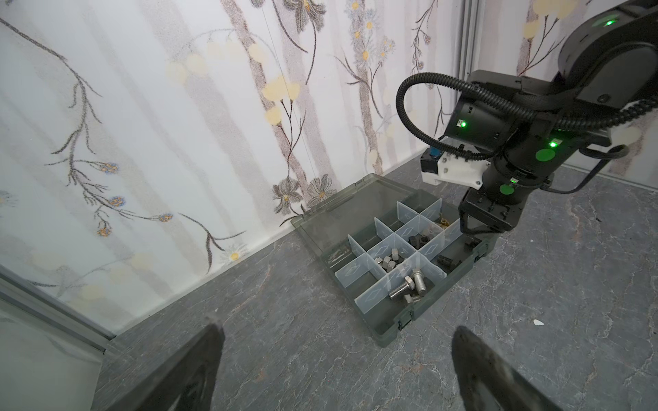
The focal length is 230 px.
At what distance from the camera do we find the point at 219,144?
49.1cm

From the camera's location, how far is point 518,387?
6.2 cm

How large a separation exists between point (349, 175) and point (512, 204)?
460 millimetres

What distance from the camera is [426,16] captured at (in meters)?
0.624

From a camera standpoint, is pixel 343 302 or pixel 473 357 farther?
pixel 343 302

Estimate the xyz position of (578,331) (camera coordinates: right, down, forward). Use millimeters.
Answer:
(354, 174, 330)

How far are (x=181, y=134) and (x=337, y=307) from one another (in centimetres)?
43.6

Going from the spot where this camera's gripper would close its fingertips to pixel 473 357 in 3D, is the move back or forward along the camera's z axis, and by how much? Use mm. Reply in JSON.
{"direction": "back", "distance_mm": 18}

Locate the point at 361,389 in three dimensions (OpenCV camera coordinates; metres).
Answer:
(0.040, 0.252, 0.330)

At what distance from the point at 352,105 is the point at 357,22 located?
171 millimetres

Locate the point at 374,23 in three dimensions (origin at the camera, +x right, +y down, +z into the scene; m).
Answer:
(0.098, -0.409, 0.556)

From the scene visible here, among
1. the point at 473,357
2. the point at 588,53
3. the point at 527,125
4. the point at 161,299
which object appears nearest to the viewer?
the point at 473,357

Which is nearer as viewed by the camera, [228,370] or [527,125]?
[527,125]

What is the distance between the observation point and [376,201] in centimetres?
63.4

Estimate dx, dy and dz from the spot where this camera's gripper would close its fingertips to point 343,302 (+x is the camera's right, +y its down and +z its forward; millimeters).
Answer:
(18, 125, 336)

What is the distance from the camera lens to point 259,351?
15.61 inches

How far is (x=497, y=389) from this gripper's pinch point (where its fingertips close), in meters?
0.055

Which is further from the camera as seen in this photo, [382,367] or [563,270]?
[563,270]

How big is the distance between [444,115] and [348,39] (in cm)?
46.4

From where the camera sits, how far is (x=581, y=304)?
0.353 m

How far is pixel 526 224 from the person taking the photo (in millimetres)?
478

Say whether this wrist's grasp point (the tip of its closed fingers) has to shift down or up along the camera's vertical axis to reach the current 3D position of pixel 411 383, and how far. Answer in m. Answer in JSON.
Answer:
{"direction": "down", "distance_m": 0.190}

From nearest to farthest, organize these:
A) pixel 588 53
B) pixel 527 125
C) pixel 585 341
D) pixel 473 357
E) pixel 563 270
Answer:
1. pixel 473 357
2. pixel 588 53
3. pixel 527 125
4. pixel 585 341
5. pixel 563 270

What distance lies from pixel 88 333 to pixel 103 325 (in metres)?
0.028

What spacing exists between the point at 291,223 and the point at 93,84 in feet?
1.504

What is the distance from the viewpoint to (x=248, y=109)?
0.491 m

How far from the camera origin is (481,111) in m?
0.231
